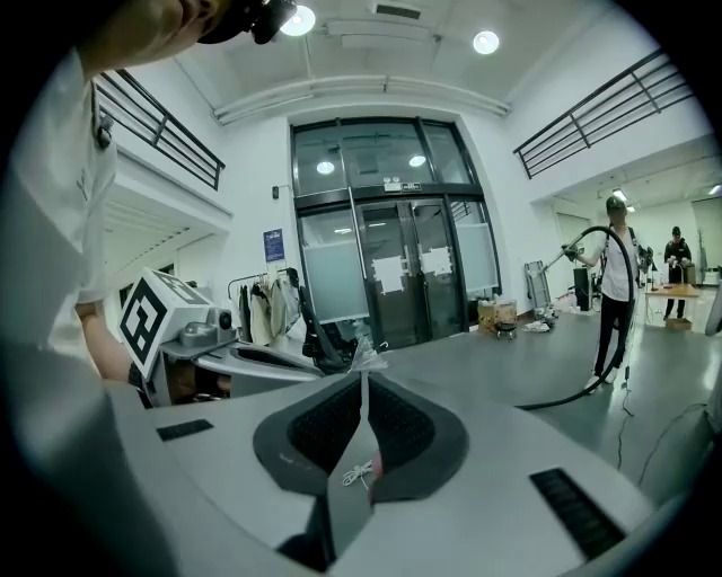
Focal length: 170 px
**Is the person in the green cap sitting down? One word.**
No

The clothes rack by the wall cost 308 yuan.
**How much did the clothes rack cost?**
The clothes rack cost 308 yuan.

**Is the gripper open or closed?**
The gripper looks closed, with its fingers meeting at the tip.

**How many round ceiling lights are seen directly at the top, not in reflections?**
Two lights

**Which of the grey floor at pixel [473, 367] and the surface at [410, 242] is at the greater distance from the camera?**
The surface at [410, 242], I'd say.

